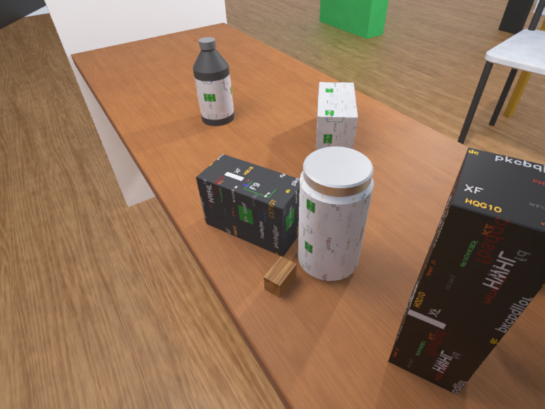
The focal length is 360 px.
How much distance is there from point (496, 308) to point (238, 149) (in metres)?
0.50

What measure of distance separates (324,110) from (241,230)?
265 millimetres

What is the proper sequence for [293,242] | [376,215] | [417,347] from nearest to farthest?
[417,347], [293,242], [376,215]

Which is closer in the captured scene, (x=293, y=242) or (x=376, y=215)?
(x=293, y=242)

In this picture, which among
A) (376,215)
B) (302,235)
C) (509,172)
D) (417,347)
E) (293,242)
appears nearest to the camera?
(509,172)

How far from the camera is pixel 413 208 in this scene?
53.5cm

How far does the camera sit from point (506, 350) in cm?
37.2

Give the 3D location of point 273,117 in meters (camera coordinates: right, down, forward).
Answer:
(0.002, -0.181, 0.752)

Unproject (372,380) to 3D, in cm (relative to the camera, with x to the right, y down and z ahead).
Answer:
(9.8, 17.2, 35.4)

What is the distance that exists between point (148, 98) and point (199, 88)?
21.3cm

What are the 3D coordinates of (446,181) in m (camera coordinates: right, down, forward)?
(0.278, -0.036, 0.578)

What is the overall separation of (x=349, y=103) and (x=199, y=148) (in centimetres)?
28.2

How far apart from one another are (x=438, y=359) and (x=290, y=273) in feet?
0.57

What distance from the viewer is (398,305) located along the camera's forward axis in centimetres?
41.5

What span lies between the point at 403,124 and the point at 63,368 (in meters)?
1.07

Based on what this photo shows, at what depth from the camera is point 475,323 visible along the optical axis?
0.27 m

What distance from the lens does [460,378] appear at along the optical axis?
12.71 inches

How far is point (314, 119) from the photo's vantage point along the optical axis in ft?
2.43

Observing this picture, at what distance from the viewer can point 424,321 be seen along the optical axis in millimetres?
301

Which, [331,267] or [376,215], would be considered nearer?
[331,267]

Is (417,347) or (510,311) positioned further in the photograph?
(417,347)

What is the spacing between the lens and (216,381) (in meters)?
0.95

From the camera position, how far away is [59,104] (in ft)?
7.22
